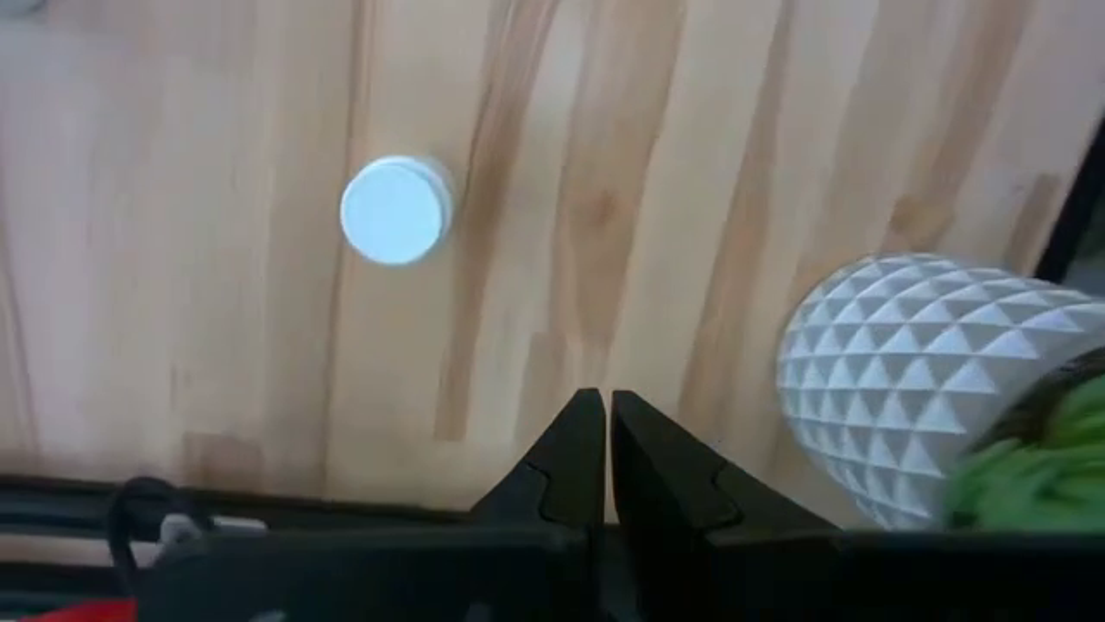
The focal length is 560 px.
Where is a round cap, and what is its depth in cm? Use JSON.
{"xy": [397, 199], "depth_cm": 19.8}
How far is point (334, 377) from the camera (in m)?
0.289
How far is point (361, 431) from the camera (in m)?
0.300
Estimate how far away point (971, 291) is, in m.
0.230
